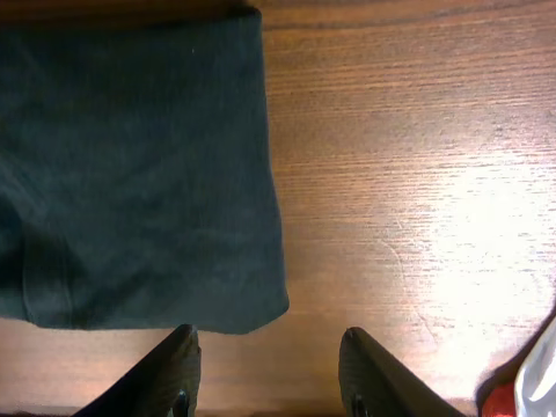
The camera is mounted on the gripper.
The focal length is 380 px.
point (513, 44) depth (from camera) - 17 centimeters
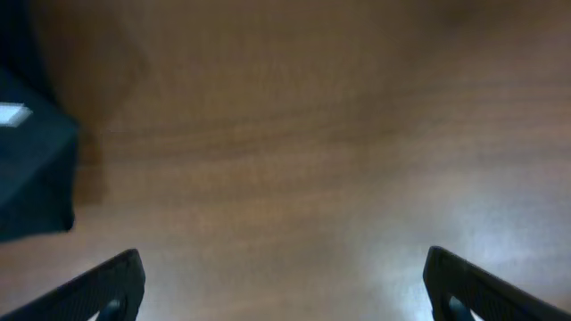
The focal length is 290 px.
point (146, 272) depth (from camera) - 31 centimeters
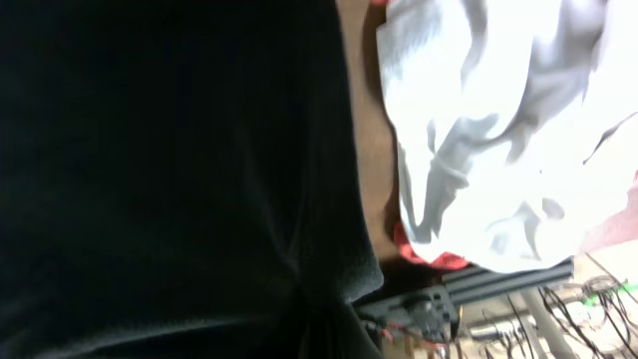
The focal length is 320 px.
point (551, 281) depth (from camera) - 28 centimeters
